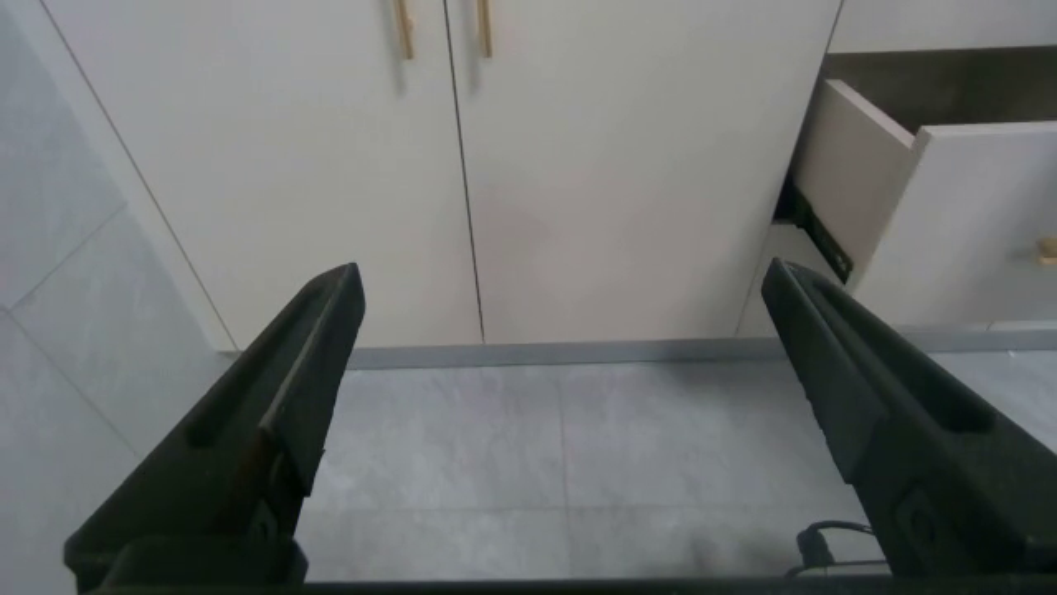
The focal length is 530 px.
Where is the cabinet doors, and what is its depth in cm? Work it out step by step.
Location: (628, 149)
Endpoints: (466, 171), (783, 171)
Span in pixels = 783 - 466 = 317 px
True span ≈ 40.7 cm
Depth = focal length · true span / span in pixels = 530 · 40.7 / 317 = 68.0 cm
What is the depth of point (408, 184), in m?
0.678
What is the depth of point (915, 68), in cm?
63.0
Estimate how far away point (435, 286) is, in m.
0.797
